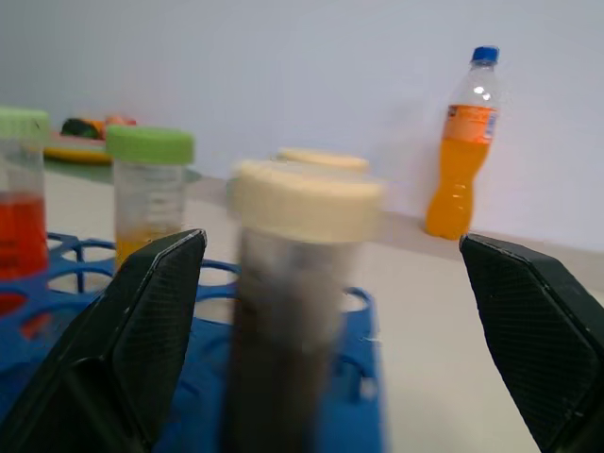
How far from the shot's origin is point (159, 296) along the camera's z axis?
0.232 feet

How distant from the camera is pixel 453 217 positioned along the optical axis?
513 millimetres

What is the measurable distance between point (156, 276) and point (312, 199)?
0.115 feet

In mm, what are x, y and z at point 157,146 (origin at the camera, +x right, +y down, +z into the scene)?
(-55, -31, 147)

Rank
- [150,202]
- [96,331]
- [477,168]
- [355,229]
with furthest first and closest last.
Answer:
[477,168]
[150,202]
[355,229]
[96,331]

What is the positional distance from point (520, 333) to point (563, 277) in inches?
0.54

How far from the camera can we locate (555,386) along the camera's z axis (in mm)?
64

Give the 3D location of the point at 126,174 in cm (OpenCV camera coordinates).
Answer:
(-6.9, -2.0, 15.1)

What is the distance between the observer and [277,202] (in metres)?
0.082

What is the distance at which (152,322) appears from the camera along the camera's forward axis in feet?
0.221

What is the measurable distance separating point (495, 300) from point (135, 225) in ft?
0.445

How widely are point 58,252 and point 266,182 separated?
0.169m

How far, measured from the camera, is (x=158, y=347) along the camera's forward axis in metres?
0.069

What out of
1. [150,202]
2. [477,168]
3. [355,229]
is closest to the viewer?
[355,229]

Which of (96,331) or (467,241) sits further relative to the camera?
(467,241)

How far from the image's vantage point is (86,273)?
0.649 ft

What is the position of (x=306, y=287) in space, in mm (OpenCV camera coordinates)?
(2, 15, 88)

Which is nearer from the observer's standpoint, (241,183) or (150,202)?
(241,183)

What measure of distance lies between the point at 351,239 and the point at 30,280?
0.161m

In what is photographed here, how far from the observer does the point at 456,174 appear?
501 millimetres

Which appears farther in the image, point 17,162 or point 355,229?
point 17,162

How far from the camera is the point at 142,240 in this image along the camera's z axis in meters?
0.159

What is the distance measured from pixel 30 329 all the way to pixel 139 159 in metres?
0.079
